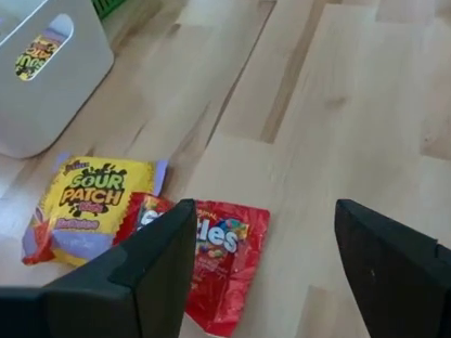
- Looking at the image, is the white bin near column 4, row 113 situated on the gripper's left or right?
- left
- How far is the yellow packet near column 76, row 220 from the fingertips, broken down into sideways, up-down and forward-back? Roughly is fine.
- 4 inches left; 2 inches down; 3 inches forward
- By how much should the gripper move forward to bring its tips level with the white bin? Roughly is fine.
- roughly 5 inches
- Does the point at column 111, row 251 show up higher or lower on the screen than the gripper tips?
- lower
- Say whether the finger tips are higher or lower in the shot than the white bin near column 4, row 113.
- lower
